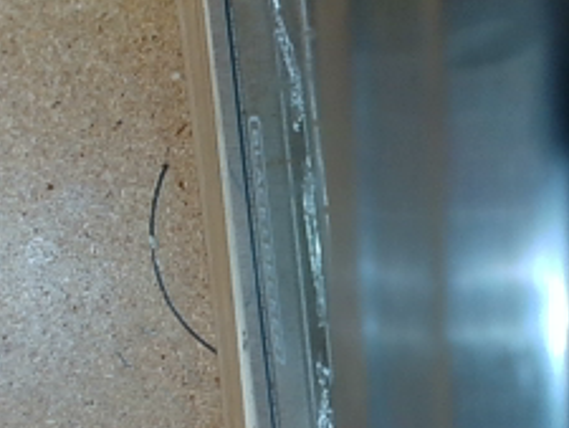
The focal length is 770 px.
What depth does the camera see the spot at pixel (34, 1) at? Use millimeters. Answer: 268 millimeters
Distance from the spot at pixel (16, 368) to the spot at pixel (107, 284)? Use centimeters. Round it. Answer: 4 centimeters
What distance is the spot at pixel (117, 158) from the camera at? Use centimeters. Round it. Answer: 28 centimeters
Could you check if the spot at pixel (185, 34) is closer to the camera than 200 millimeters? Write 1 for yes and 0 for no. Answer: 0
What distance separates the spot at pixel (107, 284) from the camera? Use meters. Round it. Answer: 0.29 meters
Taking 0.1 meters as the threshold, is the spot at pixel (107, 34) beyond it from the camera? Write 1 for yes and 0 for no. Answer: 1
